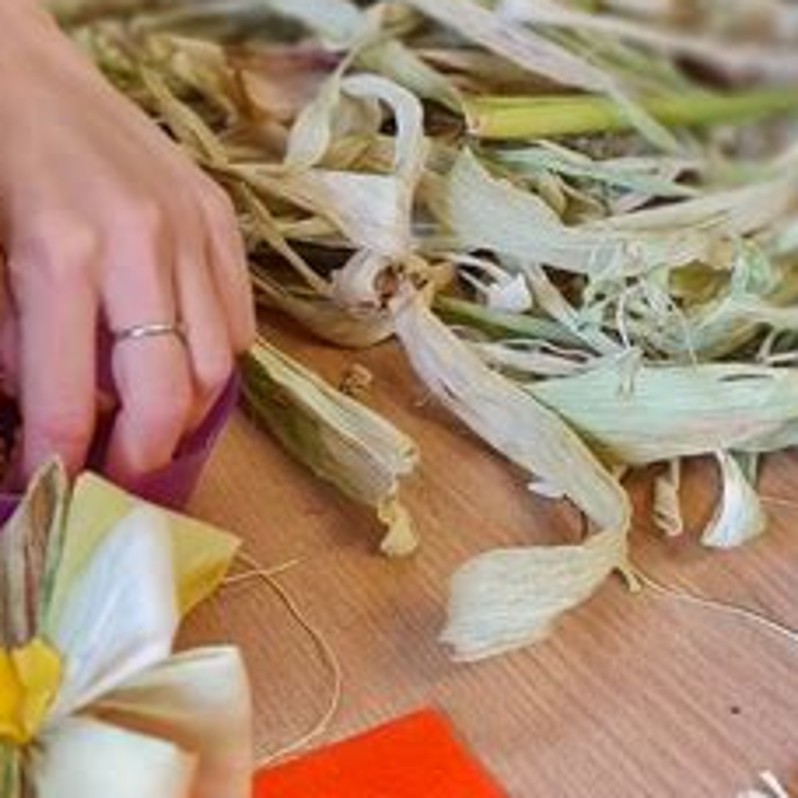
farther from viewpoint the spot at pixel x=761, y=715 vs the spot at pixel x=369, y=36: the spot at pixel x=369, y=36
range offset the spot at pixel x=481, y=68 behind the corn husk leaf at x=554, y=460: 14.1 centimetres
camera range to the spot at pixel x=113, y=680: 65.2 centimetres
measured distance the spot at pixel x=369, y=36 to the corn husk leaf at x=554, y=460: 20.3 centimetres
